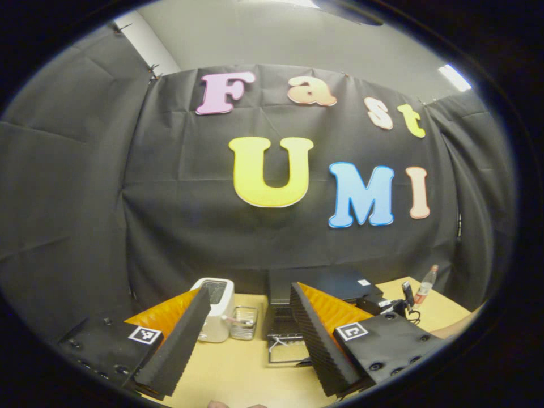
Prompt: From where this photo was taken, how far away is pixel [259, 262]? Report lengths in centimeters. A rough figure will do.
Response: 74

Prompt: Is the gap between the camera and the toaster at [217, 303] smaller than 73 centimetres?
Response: yes

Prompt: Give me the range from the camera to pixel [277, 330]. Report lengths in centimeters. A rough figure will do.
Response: 44

